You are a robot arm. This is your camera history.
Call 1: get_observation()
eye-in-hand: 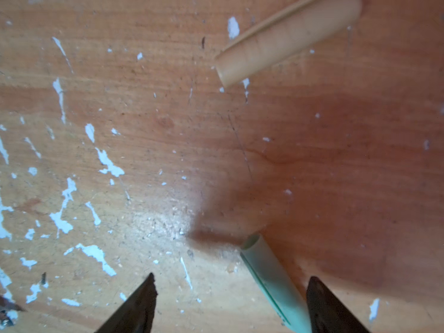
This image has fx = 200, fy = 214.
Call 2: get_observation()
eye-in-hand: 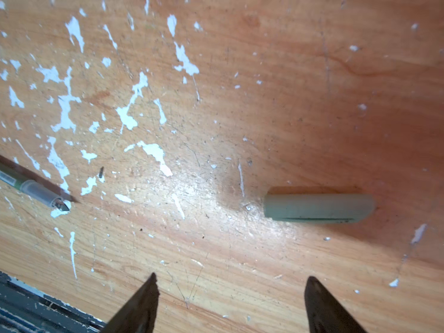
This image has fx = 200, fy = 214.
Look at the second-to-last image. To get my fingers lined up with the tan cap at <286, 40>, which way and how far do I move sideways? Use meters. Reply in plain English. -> With respect to the gripper tips, the lateral displacement of the tan cap at <286, 40> is 0.024m right.
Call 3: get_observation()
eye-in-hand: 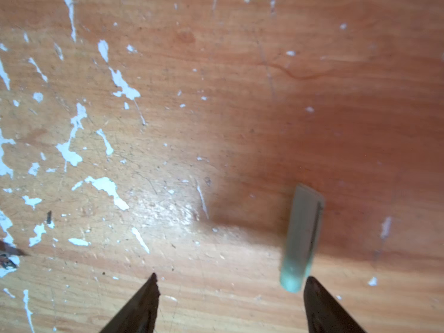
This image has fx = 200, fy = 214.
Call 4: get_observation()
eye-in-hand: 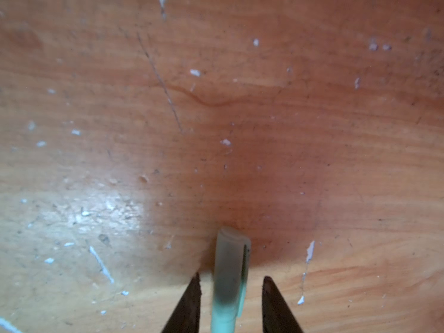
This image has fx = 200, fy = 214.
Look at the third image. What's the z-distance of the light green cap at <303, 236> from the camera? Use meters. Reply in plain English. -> Relative to the camera, the light green cap at <303, 236> sits at a depth of 0.111m.
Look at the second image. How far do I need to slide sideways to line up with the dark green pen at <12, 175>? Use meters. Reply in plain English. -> Seen from the wrist camera, the dark green pen at <12, 175> is offset from the fingertips by 0.183m left.
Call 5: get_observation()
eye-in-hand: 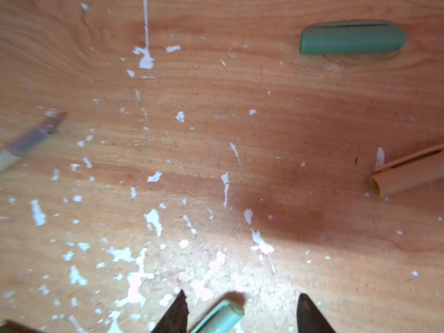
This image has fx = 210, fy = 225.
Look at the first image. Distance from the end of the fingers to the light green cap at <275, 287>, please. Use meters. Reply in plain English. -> Straight-line range from the fingertips to the light green cap at <275, 287>: 0.026m.
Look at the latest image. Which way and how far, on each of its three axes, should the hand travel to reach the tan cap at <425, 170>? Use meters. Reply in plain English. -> The end effector reaches the tan cap at <425, 170> with its fingertips after moving 0.110m right, 0.038m up and 0.053m forward.
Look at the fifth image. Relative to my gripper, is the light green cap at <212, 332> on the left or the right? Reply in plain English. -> To reach the light green cap at <212, 332>, the hand has to go left.
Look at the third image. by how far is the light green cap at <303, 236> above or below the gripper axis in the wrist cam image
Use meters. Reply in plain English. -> In the end effector frame, the vertical misalignment between the approach axis and the light green cap at <303, 236> is 0.008m up.
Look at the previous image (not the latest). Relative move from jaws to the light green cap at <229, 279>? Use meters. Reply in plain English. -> In the tool frame, the light green cap at <229, 279> is offset from the fingertips by 0.000m right, 0.006m up and 0.001m back.
